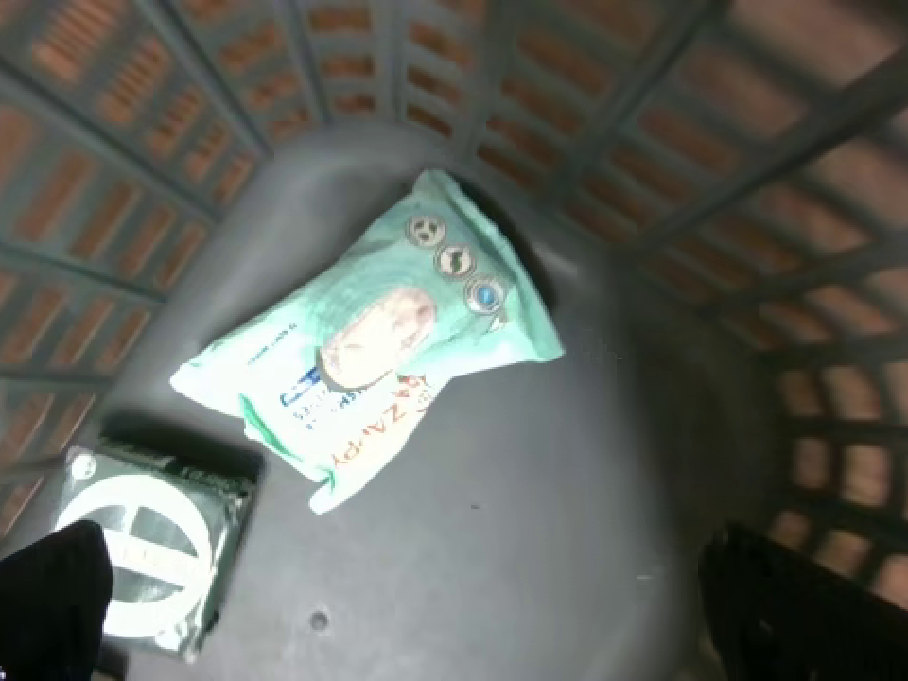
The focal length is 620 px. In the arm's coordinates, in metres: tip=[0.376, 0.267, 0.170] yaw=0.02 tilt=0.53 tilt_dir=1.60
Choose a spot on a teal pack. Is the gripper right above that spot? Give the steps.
Teal pack: pixel (422, 313)
Spot straight below the gripper: (399, 455)
Error right in the image ≈ 0.008 m
Error up in the image ≈ 0.051 m
Image right, in the arm's axes = (cos(yaw), sin(yaw)) = (cos(0.02), sin(0.02)) = (1.000, 0.020)
Image up, in the arm's axes = (-sin(yaw), cos(yaw)) = (-0.020, 1.000)
Move = error right × image right + error up × image up = 0.008 × (1.000, 0.020) + 0.051 × (-0.020, 1.000) = (0.007, 0.051) m
Target = tip + move = (0.376, 0.267) + (0.007, 0.051) = (0.383, 0.318) m
Length of the move = √(0.007² + 0.051²) = 0.051 m
Lined up (within 0.02 m)? 0.051 ≥ 0.02, so no
